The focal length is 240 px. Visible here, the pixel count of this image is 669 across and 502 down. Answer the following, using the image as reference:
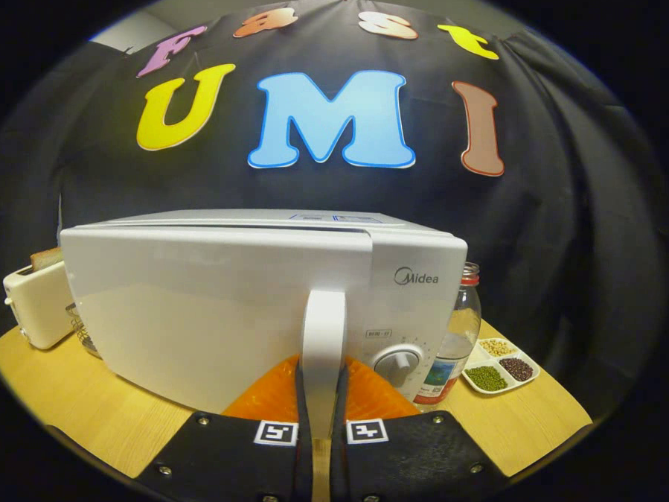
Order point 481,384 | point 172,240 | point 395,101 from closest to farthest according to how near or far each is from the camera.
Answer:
1. point 172,240
2. point 481,384
3. point 395,101

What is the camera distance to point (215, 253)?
0.130m

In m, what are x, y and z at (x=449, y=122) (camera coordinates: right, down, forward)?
(0.265, -0.336, 0.435)

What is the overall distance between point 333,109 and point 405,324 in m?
0.496

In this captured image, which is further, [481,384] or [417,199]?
[417,199]

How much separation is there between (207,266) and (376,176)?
1.365ft

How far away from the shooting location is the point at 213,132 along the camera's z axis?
1.517 ft

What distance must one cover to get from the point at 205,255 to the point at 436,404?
0.289 metres

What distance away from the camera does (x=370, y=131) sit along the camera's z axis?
446mm

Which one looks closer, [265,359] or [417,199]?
[265,359]

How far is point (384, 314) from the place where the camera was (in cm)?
15.2

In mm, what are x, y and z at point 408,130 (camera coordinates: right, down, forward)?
(159, -294, 443)

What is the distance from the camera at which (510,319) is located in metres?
0.517

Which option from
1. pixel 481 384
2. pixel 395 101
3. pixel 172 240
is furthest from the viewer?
pixel 395 101

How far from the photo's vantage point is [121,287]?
0.439 feet

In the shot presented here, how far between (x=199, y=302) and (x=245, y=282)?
0.038m

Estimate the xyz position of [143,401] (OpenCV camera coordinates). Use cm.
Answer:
(-24.5, 22.0, 17.7)

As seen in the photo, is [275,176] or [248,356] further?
[275,176]

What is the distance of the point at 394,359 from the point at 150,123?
81.5 cm

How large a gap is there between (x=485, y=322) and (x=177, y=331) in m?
0.560

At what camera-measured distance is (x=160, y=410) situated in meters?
0.173

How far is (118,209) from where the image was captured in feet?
1.588

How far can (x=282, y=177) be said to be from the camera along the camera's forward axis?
47.8 cm
